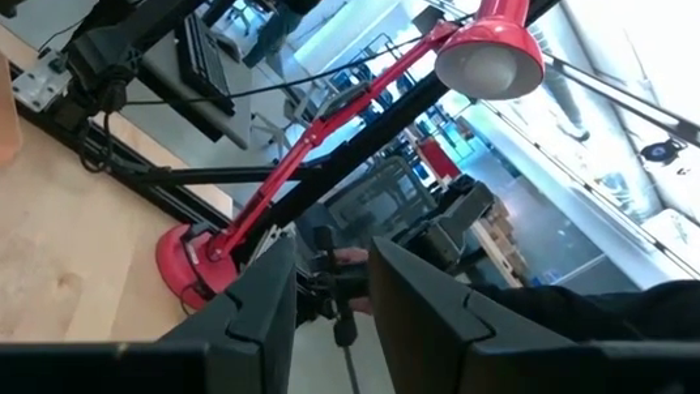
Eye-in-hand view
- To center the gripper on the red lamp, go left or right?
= right
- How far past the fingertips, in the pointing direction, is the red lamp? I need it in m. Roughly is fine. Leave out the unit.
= 0.39
